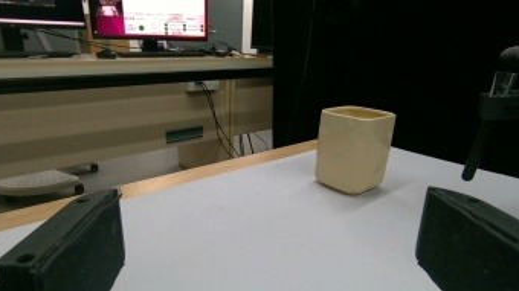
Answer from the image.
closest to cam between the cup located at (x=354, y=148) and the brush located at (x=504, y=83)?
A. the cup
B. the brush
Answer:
B
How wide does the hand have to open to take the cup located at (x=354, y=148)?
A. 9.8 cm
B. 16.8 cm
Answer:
A
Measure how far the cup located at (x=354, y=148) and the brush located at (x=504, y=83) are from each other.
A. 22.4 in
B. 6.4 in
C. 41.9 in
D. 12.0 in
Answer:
B
